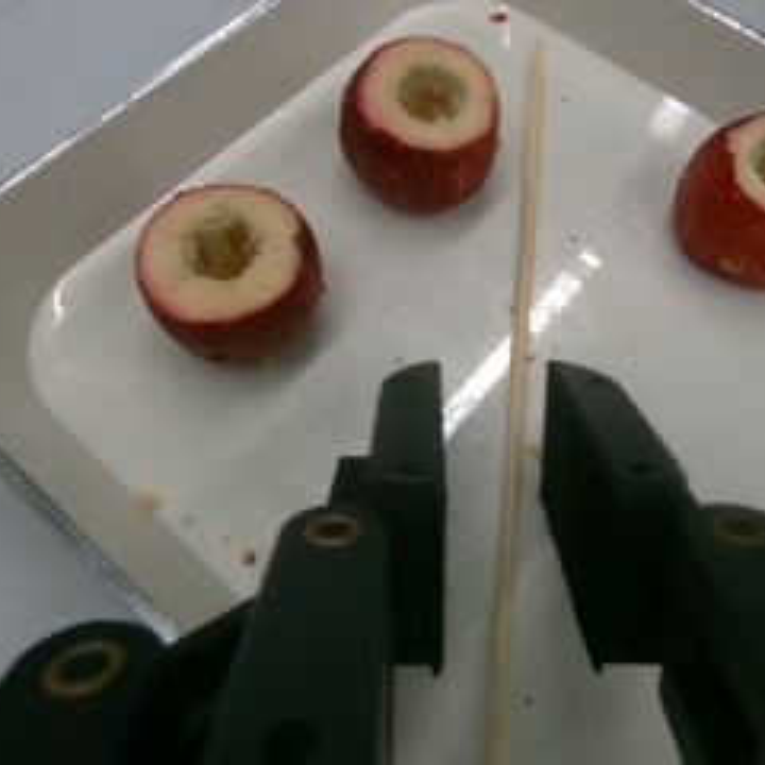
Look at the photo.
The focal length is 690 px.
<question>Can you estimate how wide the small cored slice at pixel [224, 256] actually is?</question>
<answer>approx. 28 millimetres</answer>
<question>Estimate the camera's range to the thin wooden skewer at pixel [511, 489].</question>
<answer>approx. 113 millimetres</answer>
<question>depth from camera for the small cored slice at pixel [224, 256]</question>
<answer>approx. 117 millimetres</answer>
